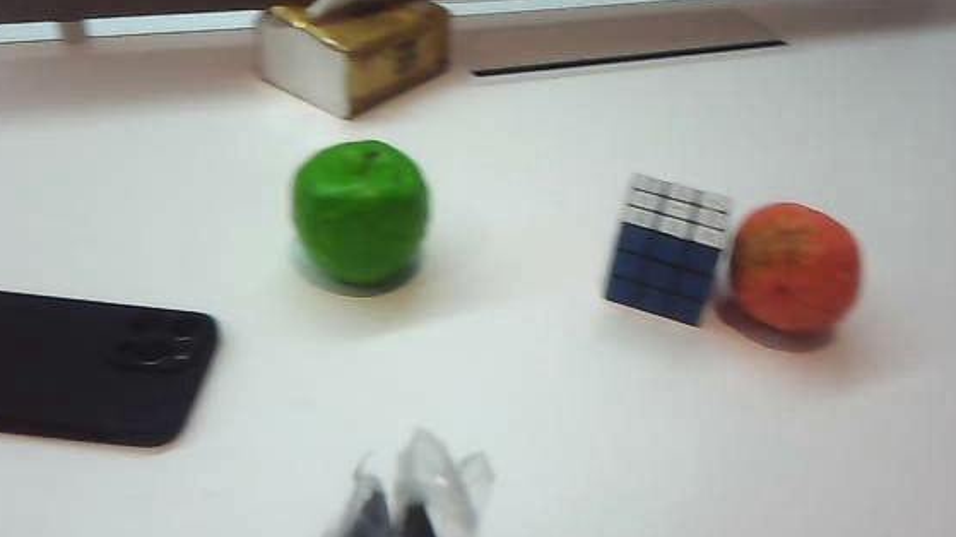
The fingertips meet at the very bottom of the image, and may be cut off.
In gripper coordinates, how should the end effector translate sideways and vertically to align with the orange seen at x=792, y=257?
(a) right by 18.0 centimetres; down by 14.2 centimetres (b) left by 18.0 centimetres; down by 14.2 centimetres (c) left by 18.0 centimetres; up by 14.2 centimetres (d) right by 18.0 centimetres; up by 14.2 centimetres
a

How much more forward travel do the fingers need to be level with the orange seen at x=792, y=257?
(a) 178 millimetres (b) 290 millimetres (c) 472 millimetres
b

